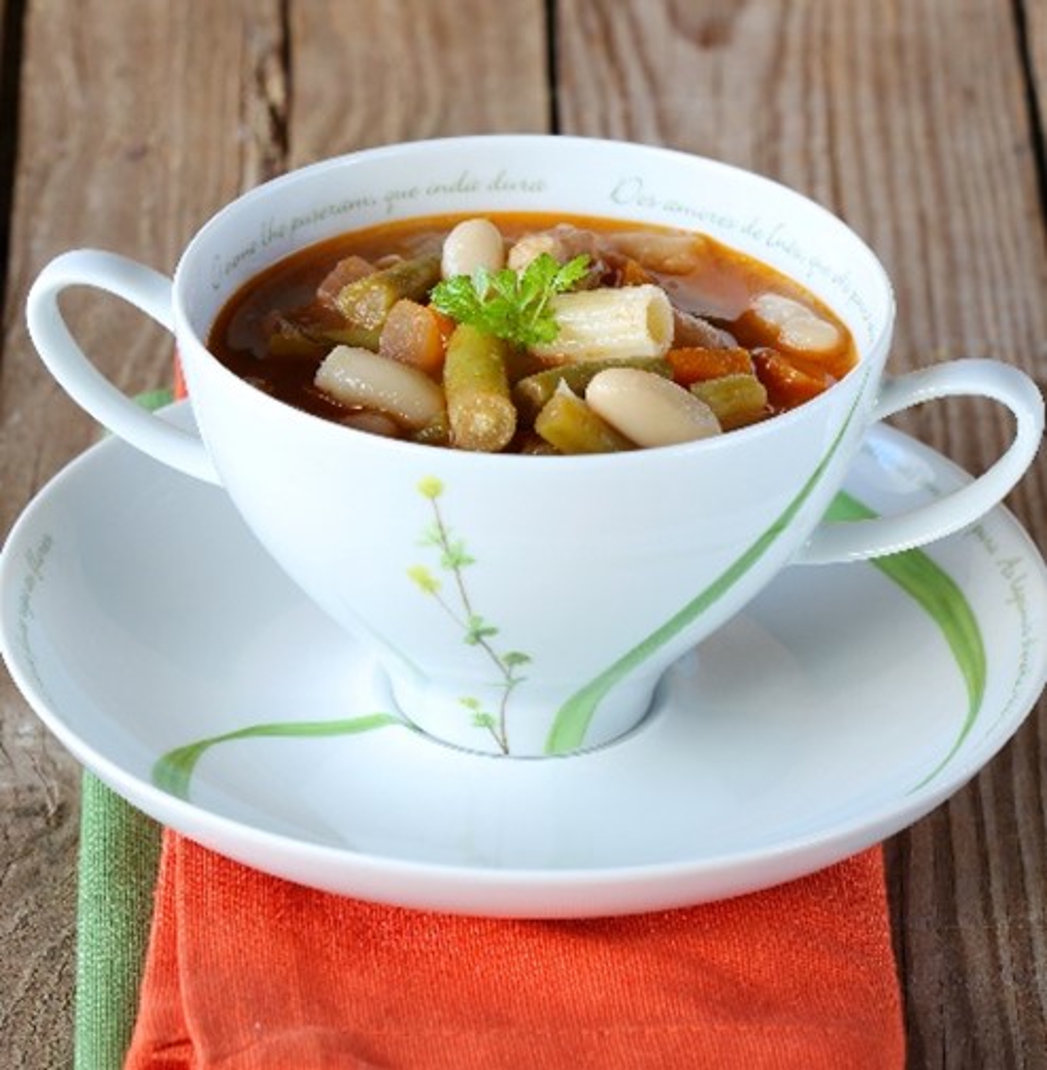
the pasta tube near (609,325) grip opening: 1.2 centimetres.
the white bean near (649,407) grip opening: 1.2 centimetres.
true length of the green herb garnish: 2.6 centimetres.
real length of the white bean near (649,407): 2.2 centimetres.
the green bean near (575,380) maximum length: 2.6 centimetres.
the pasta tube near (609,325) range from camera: 58.9 centimetres.
